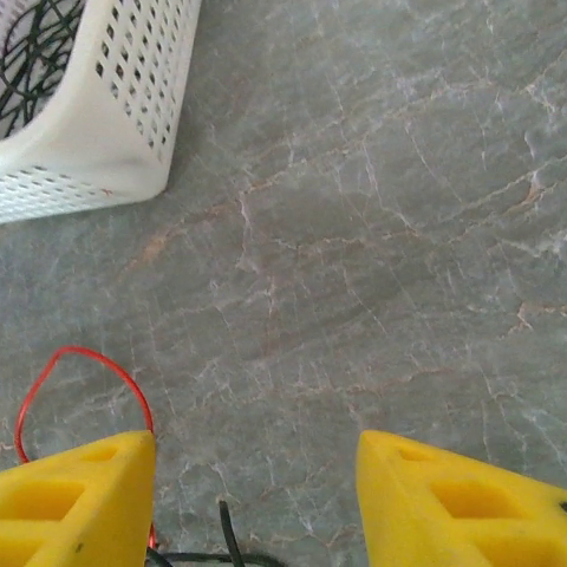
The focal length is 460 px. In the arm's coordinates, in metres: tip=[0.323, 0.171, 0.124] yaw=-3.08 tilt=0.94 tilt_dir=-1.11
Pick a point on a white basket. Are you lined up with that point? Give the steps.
White basket: pixel (97, 148)
Where the gripper would land if it went straight down: (383, 460)
Error right in the image ≈ -0.099 m
Error up in the image ≈ 0.133 m
Image right, in the arm's axes = (cos(yaw), sin(yaw)) = (cos(-3.08), sin(-3.08)) = (-0.998, -0.062)
Image up, in the arm's axes = (-sin(yaw), cos(yaw)) = (0.062, -0.998)
Move = error right × image right + error up × image up = -0.099 × (-0.998, -0.062) + 0.133 × (0.062, -0.998) = (0.107, -0.127) m
New position = tip + move = (0.323, 0.171) + (0.107, -0.127) = (0.430, 0.044) m
Distance to move = √(0.107² + (-0.127)²) = 0.166 m
Lined up (within 0.02 m)? 0.166 ≥ 0.02, so no
